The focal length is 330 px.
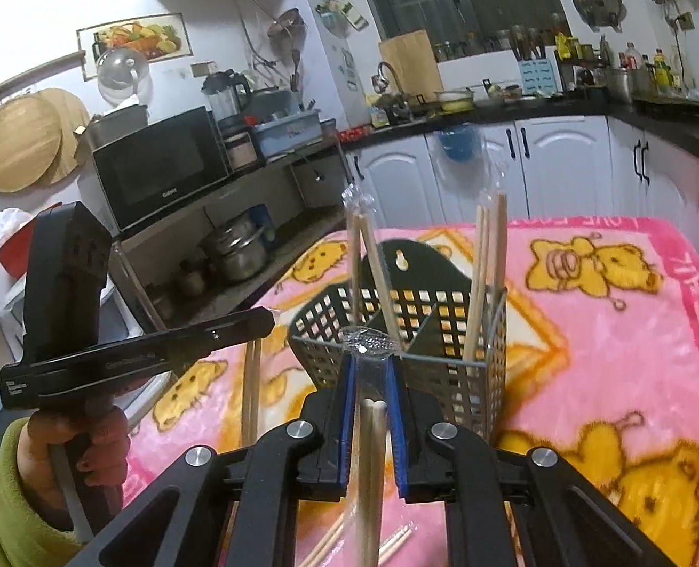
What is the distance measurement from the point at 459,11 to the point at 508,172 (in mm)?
1180

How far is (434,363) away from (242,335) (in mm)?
123

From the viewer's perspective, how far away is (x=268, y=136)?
1248 mm

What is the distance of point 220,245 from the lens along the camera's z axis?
3.597 ft

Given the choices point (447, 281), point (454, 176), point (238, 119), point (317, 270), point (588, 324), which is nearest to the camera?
point (447, 281)

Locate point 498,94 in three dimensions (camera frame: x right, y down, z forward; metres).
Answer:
(0.722, -0.950, 1.307)

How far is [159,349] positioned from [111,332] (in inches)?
35.65

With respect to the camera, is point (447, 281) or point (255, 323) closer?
point (255, 323)

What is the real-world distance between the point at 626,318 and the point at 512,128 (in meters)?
1.134

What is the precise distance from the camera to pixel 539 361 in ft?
0.948

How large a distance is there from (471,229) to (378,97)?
153.3 cm

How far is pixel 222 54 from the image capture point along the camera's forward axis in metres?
1.303

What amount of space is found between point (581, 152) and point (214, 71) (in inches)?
68.36

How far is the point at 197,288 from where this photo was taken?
116.0 centimetres

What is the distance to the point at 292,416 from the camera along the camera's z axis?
0.346 metres

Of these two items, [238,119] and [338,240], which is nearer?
[338,240]

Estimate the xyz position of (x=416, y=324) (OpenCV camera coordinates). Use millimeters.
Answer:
(62, 38, 295)

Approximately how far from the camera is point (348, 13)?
156.5 centimetres

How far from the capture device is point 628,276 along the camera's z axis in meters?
0.316

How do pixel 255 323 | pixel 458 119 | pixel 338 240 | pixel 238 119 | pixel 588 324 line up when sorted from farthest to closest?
pixel 458 119, pixel 238 119, pixel 338 240, pixel 588 324, pixel 255 323

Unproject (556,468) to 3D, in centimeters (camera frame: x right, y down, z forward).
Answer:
(5.0, 4.5, 5.8)

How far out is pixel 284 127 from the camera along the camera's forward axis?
4.303ft

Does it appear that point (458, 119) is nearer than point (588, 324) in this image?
No
